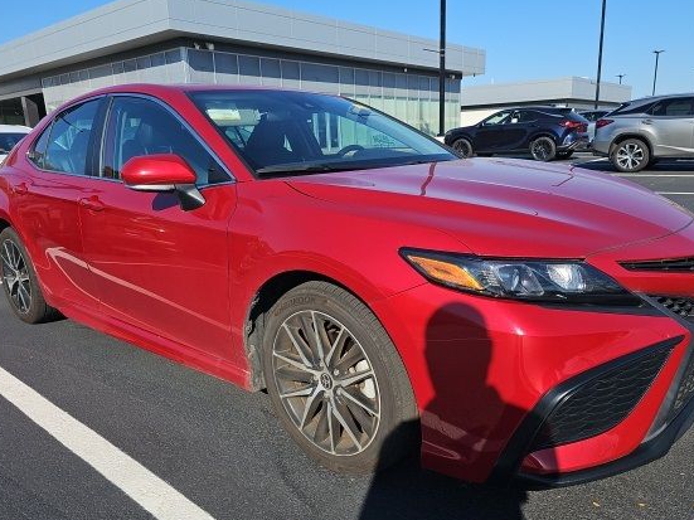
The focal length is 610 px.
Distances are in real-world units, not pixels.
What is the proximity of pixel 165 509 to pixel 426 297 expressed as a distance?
1.29 metres

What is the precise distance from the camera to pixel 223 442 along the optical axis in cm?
277

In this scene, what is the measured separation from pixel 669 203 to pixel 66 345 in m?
3.69

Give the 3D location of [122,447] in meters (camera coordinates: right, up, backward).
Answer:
(-1.01, -0.84, -2.77)

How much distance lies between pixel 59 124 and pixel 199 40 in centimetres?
1919

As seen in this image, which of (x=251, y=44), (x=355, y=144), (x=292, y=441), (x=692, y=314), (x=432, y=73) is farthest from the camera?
(x=432, y=73)

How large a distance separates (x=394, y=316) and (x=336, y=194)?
0.60 m

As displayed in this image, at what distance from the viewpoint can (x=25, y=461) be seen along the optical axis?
2.69 m

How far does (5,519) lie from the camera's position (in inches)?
90.3

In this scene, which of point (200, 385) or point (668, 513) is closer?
point (668, 513)

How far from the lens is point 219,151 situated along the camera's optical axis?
278cm

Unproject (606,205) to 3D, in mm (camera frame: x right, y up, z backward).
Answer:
(982, 205, -2299)

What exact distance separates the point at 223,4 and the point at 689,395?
72.6ft

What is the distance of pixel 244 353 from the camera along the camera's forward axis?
2654mm

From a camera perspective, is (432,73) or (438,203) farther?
(432,73)

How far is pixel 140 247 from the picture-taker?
3.01 m

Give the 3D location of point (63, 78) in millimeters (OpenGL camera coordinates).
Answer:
(-13035, 8338, -28940)

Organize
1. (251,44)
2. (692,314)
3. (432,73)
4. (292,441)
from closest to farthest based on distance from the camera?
(692,314) → (292,441) → (251,44) → (432,73)

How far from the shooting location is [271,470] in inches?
99.5

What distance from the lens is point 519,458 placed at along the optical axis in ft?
6.14

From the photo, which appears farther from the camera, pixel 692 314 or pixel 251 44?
pixel 251 44

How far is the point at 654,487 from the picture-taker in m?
2.25

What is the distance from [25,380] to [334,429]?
2147mm
